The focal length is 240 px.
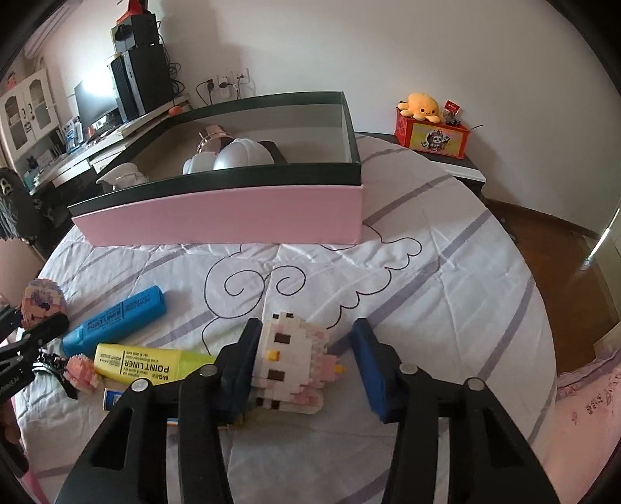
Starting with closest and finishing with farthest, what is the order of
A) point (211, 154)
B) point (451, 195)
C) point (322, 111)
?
point (211, 154) → point (451, 195) → point (322, 111)

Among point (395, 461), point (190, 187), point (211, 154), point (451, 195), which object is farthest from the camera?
point (451, 195)

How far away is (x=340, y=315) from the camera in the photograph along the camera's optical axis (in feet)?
0.402

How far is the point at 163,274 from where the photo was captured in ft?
0.500

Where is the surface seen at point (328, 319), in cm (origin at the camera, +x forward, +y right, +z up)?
(12.2, 1.2, -2.8)

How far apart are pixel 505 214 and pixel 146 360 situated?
1.836 m

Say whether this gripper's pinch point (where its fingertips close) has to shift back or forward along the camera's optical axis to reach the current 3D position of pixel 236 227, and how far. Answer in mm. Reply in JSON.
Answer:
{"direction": "forward", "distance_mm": 24}

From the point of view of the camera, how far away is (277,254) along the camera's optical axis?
15.5cm

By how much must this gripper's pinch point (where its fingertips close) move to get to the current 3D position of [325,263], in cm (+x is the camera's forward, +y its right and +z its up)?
(1.7, 1.1, 3.8)

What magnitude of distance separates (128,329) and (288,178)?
0.137 meters

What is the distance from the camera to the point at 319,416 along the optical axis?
0.090 meters

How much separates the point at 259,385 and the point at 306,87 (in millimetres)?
1222

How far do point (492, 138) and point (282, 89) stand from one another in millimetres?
1168

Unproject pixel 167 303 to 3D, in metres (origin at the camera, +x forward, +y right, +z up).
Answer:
(0.136, -0.090, -0.025)

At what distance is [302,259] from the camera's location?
0.150 m

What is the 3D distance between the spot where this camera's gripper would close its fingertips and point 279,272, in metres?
0.040

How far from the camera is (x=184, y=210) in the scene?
0.472 feet

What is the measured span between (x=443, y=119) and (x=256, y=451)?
1.210 meters

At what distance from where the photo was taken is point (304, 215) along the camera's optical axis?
0.141 meters

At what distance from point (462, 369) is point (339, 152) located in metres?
0.233

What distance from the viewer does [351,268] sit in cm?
14.2

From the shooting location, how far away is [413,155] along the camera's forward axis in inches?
9.23

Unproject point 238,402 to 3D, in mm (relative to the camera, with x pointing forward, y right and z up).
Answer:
(69, -23, -46)

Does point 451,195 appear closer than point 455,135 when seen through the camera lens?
Yes

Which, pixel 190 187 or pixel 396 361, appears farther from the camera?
pixel 190 187

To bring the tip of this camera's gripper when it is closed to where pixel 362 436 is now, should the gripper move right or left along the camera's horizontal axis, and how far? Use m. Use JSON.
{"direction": "right", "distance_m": 0.023}
